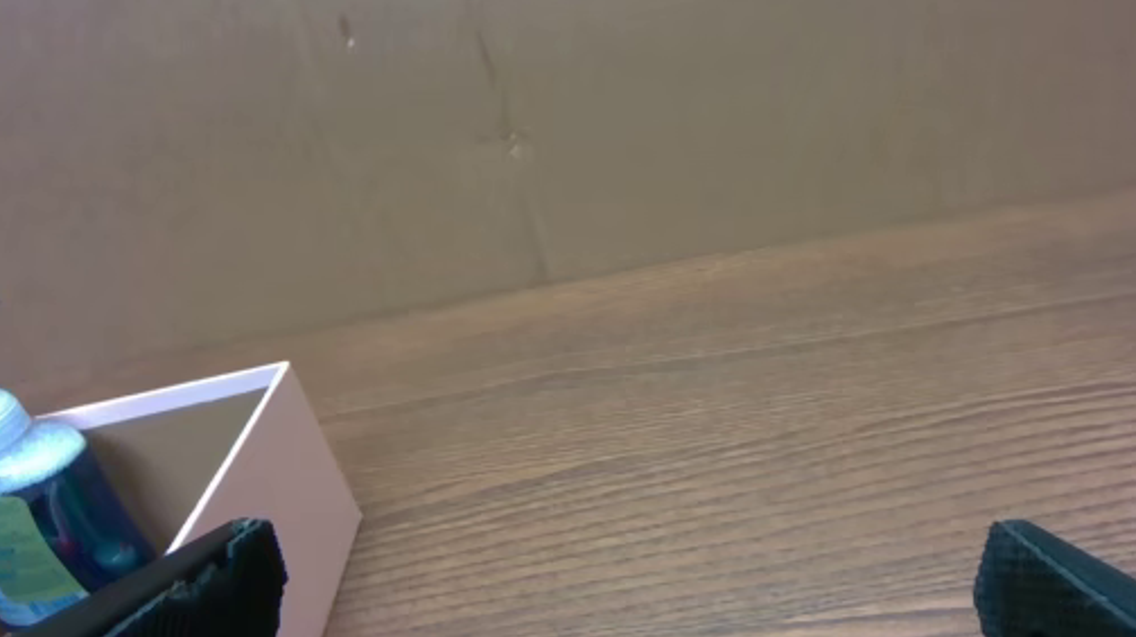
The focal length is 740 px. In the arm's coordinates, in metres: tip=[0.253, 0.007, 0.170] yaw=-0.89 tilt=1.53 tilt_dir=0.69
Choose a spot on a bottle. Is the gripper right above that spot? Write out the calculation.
Bottle: pixel (10, 498)
Spot straight below the gripper: below the image
Offset right in the image ≈ -0.301 m
Offset up in the image ≈ 0.178 m
Image right, in the arm's axes = (cos(yaw), sin(yaw)) = (cos(-0.89), sin(-0.89)) = (0.629, -0.777)
Image up, in the arm's axes = (-sin(yaw), cos(yaw)) = (0.777, 0.629)
Move = offset right × image right + offset up × image up = -0.301 × (0.629, -0.777) + 0.178 × (0.777, 0.629) = (-0.051, 0.346) m
Target = tip + move = (0.253, 0.007) + (-0.051, 0.346) = (0.202, 0.353) m
Length of the move = √((-0.051)² + 0.346²) = 0.350 m
Lined up (within 0.02 m)? 0.350 ≥ 0.02, so no
